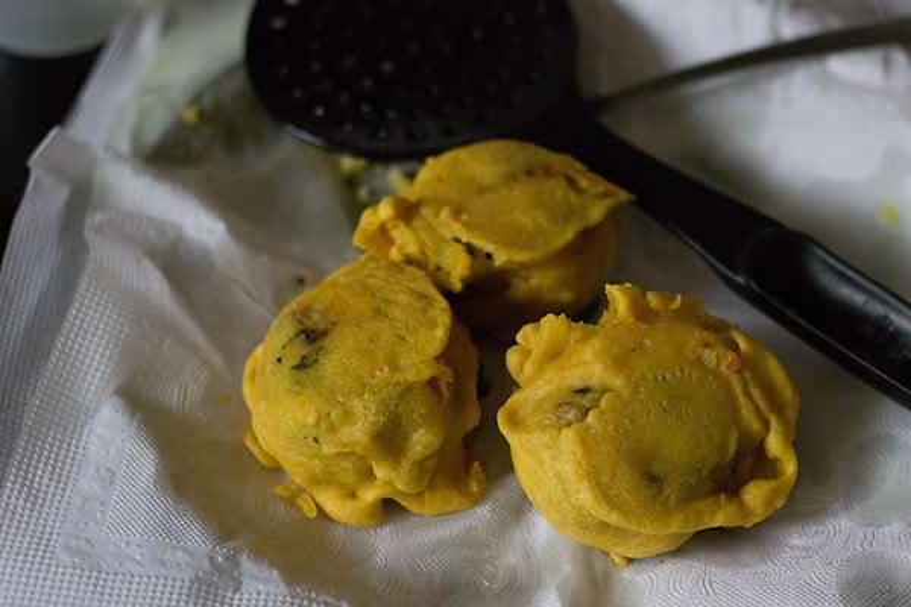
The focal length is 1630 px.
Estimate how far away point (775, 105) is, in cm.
44.7
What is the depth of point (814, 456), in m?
0.384
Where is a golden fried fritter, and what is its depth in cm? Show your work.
Pixel: (647, 425)
Endpoints: (507, 404), (793, 449)
Apparent span = sqrt((793 - 507)^2 + (449 - 404)^2) = 290 px
Physical span ≈ 6.3 cm
Depth = focal length * physical span / apparent span = 1630 * 6.3 / 290 = 35.4 cm
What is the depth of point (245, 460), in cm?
39.2
